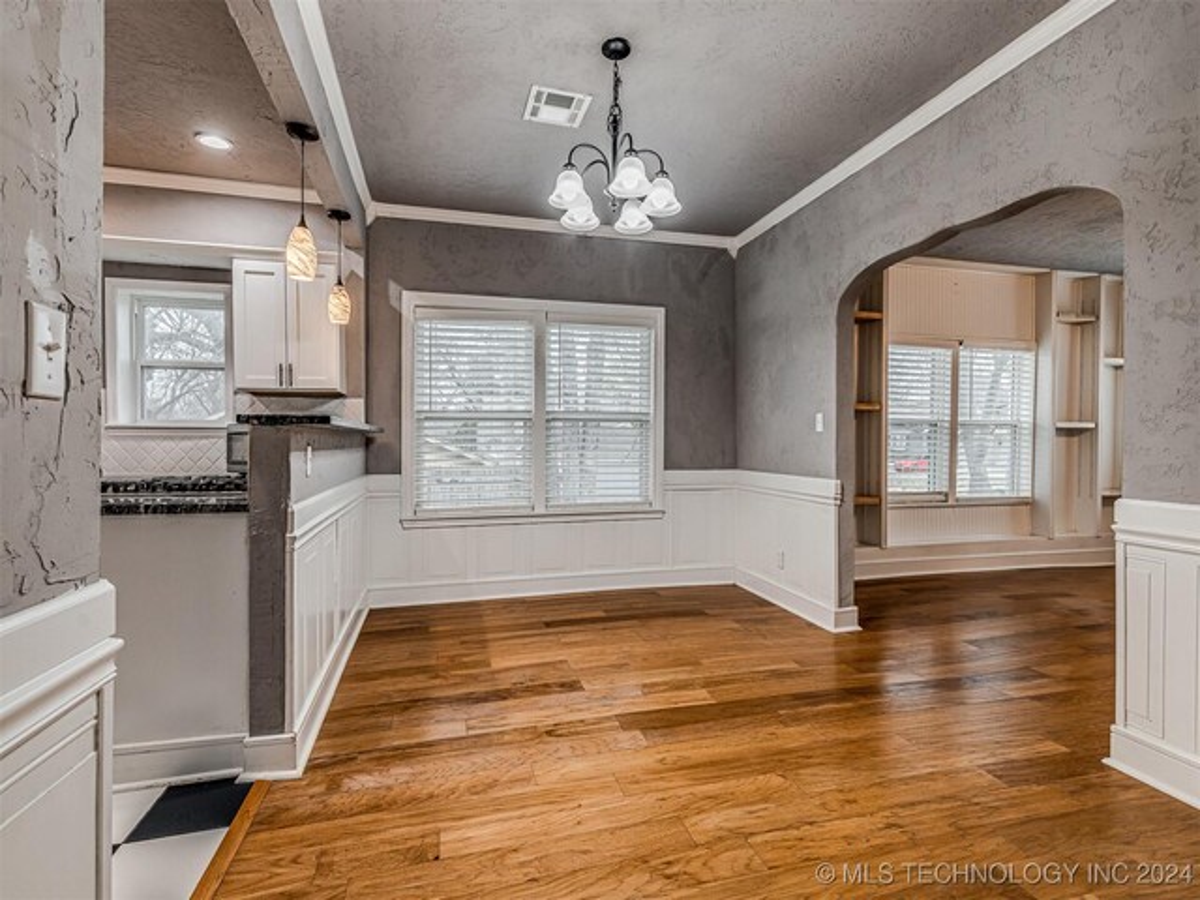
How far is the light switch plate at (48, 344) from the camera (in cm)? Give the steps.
Endpoints: (46, 304), (44, 399)
Physical size ≈ 12.3 cm
Size in pixels = sqrt((46 - 44)^2 + (399 - 304)^2) = 95 px
Focal length ≈ 590 px
Depth = focal length * physical size / size in pixels = 590 * 12.3 / 95 = 76.4 cm
